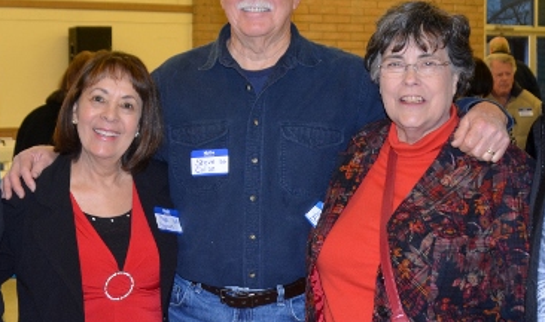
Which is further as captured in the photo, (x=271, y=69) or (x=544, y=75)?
(x=544, y=75)

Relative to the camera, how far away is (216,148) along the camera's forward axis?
8.63 feet

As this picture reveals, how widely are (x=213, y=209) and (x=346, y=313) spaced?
61 cm

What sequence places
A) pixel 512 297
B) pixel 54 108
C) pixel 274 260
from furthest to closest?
1. pixel 54 108
2. pixel 274 260
3. pixel 512 297

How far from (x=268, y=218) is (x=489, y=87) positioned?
413cm

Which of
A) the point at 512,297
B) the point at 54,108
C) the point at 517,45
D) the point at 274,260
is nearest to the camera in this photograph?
the point at 512,297

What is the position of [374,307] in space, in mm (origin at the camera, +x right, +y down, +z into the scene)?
(252, 362, 2109)

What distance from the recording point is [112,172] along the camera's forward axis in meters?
2.51

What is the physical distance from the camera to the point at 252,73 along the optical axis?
2.70 metres

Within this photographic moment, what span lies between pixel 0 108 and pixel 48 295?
929 centimetres

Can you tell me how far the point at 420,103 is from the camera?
217cm

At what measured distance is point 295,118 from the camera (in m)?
2.62

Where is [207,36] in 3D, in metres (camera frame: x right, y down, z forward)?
(-0.92, -1.76, 11.83)

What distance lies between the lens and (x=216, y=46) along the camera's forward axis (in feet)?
9.10

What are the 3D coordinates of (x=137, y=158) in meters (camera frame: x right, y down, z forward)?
(-0.41, -0.01, 2.53)

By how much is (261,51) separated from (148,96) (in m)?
0.41

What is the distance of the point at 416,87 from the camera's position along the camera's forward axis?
2173 millimetres

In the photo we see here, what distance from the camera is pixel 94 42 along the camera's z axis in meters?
10.9

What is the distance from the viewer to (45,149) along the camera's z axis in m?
2.55

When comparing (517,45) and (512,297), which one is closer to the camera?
(512,297)

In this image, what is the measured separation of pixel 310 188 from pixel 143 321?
2.09ft

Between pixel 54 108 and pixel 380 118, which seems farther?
pixel 54 108

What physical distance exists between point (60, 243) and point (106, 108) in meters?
0.41
